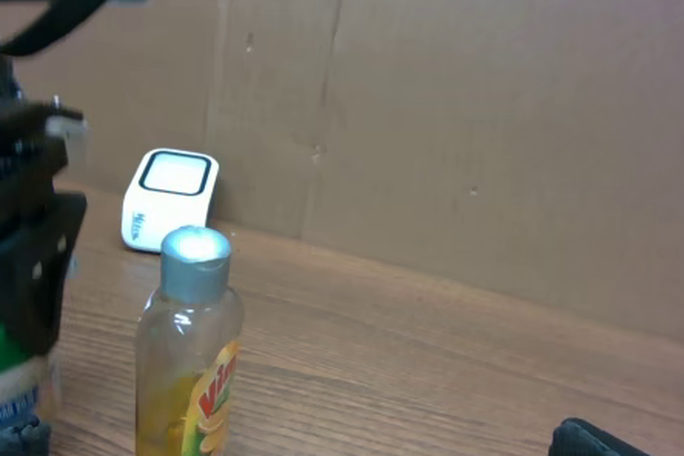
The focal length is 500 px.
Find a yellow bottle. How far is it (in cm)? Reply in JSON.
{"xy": [187, 347], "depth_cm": 22.2}
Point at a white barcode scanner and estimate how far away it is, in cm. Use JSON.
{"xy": [173, 182], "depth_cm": 56.3}
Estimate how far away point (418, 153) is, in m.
0.582
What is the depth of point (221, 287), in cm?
22.5
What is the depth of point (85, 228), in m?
0.586
